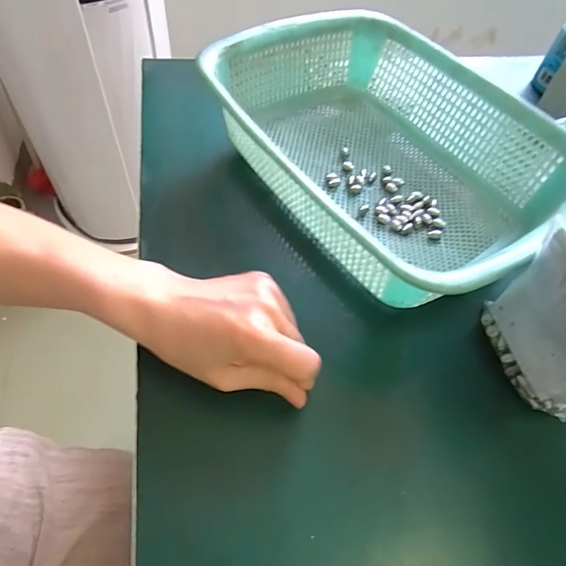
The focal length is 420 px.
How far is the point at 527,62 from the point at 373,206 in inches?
15.47

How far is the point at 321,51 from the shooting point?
1.354 feet

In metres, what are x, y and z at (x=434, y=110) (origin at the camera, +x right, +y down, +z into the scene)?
(0.151, -0.173, 0.412)

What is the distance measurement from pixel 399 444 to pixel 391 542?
0.066m

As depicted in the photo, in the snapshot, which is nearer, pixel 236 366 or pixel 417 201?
pixel 236 366

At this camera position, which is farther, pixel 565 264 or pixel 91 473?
pixel 91 473

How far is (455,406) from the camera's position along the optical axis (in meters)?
0.317

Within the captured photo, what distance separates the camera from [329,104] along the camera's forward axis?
1.436ft

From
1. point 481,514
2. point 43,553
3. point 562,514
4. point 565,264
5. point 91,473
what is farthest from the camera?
point 91,473

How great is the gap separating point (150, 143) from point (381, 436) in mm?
330

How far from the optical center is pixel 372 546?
0.307m

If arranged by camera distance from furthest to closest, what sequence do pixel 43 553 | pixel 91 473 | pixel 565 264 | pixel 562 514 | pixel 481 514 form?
1. pixel 91 473
2. pixel 43 553
3. pixel 481 514
4. pixel 562 514
5. pixel 565 264

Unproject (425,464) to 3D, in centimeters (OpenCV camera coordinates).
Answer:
(10.7, 13.6, 31.8)

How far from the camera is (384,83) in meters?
0.442

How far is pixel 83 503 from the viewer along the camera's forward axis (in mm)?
364

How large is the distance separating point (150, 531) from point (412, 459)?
20.8 cm

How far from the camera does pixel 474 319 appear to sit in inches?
12.38

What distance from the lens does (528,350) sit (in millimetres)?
274

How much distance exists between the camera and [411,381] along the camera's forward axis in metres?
0.337

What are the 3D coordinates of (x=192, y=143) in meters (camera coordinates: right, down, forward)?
(-0.086, -0.133, 0.396)

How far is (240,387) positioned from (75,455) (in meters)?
0.260

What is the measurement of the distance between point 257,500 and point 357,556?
85mm

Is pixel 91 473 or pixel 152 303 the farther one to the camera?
pixel 91 473
